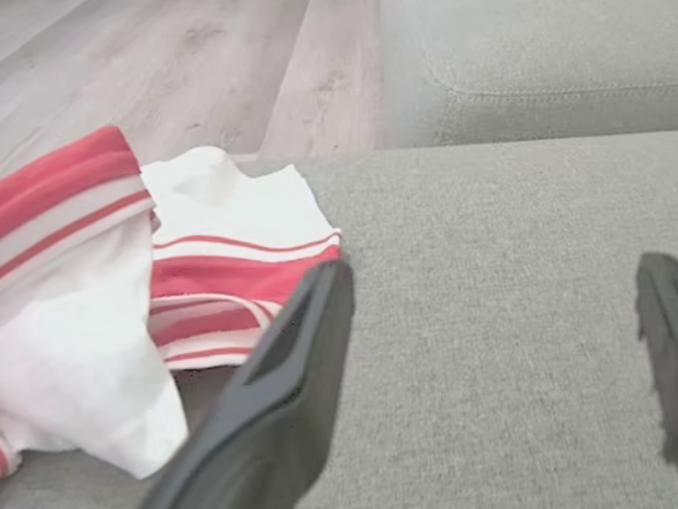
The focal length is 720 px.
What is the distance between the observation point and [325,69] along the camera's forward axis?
1801mm

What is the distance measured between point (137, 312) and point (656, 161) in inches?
12.22

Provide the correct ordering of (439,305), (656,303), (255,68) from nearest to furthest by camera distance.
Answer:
(656,303), (439,305), (255,68)

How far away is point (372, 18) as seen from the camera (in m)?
2.160

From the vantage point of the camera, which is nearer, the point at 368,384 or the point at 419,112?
the point at 368,384

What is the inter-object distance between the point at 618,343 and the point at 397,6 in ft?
2.735

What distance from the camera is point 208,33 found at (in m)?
2.130

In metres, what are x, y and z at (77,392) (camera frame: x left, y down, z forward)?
(0.082, 0.044, 0.256)

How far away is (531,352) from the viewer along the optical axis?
0.280m

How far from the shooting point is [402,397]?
10.73 inches

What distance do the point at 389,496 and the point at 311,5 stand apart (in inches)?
89.89

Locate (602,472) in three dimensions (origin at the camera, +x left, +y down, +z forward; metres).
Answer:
(-0.087, 0.073, 0.231)

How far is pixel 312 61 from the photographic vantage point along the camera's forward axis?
1846 mm

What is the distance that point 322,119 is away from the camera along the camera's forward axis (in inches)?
59.98

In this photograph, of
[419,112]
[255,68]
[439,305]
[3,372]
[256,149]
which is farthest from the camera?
[255,68]

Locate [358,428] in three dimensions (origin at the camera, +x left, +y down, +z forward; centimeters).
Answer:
(-0.8, 6.2, 26.5)

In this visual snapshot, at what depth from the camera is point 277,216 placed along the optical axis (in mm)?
392

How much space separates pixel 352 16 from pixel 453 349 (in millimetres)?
2056

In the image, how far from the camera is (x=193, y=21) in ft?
7.387

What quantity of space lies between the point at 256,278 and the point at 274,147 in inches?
43.56

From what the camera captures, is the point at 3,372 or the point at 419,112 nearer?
the point at 3,372

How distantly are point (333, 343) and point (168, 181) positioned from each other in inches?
12.95

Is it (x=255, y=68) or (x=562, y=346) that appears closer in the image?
(x=562, y=346)
